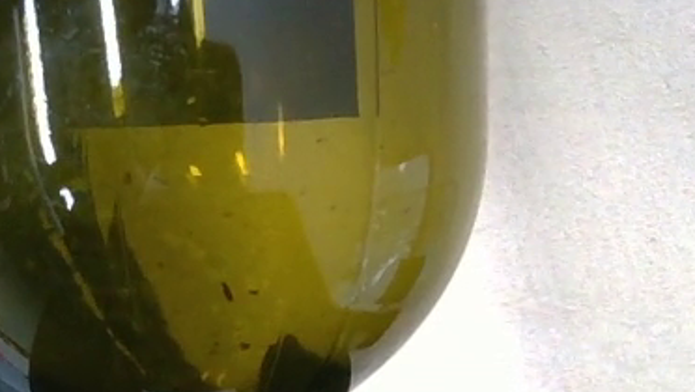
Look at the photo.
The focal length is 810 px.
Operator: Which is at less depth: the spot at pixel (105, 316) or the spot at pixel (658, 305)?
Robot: The spot at pixel (105, 316)
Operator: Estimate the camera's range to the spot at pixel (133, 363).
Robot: 9 centimeters
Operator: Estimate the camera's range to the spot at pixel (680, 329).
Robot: 28 centimeters
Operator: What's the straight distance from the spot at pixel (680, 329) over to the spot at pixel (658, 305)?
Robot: 1 centimeter
